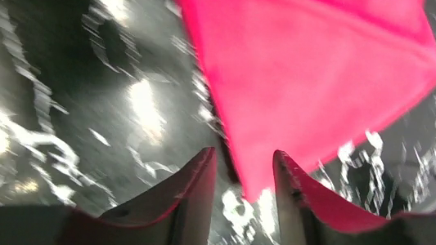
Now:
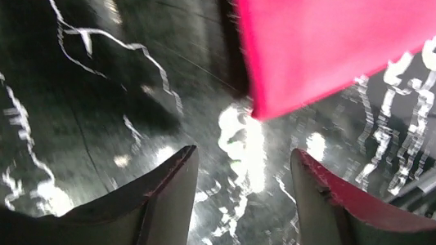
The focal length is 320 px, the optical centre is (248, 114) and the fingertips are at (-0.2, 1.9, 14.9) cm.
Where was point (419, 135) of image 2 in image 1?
[379, 190]
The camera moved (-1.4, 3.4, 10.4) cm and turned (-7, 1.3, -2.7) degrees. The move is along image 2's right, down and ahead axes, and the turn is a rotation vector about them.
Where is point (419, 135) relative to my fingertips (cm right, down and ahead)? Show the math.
Match in image 1: (379, 190)
Lens distortion: small
With the camera's turn undone = (379, 190) rotated by (7, -1.3, 2.7) degrees = (365, 155)
Disparity in x = 365 - 419 = -54 px
Pixels from centre = 365 - 248 = 117 px
Depth = (focal length · move right - pixels from centre · move ahead) / disparity = (320 · (-1.4) - 117 · 10.4) / (-54) = (-448 - 1216.8) / (-54) = -1664.8 / (-54) = 30.8 cm
Right of the camera ≈ 16.6 cm
Down from the camera ≈ 2.0 cm
Offset = (right, down, depth) - fingertips = (16.6, 2.0, 30.8) - (-0.2, 1.9, 14.9) = (16.8, 0.1, 15.9) cm
Between the fingers? no
